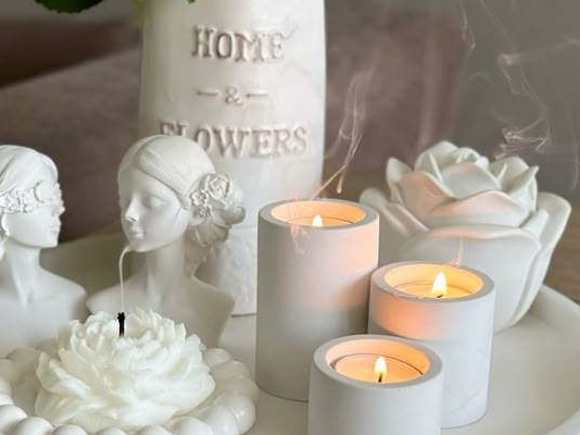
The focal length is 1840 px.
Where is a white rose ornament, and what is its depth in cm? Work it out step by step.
Pixel: (473, 221)
Edges: (366, 190), (551, 256)
Span in the image = sqrt((551 - 366)^2 + (256 - 190)^2) = 196 px
Real span ≈ 9.1 cm
Distance from the camera = focal length * real span / span in the image = 1840 * 9.1 / 196 = 85.4 cm
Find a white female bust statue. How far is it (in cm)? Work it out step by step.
Pixel: (9, 255)
Edges: (4, 355), (13, 146)
Span in the image = sqrt((13 - 4)^2 + (355 - 146)^2) = 209 px
Real span ≈ 9.2 cm
Distance from the camera = focal length * real span / span in the image = 1840 * 9.2 / 209 = 81.0 cm
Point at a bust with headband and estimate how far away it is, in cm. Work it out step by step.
Pixel: (173, 233)
Edges: (171, 135), (177, 322)
Span in the image = sqrt((177 - 171)^2 + (322 - 135)^2) = 187 px
Real span ≈ 8.2 cm
Distance from the camera = focal length * real span / span in the image = 1840 * 8.2 / 187 = 80.7 cm
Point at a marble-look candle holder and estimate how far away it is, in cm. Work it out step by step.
Pixel: (311, 285)
Edges: (278, 396), (337, 200)
Span in the image = sqrt((337 - 278)^2 + (396 - 200)^2) = 205 px
Real span ≈ 8.8 cm
Distance from the camera = focal length * real span / span in the image = 1840 * 8.8 / 205 = 79.0 cm
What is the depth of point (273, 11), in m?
0.87
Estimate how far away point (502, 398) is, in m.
0.81
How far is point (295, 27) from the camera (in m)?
0.89
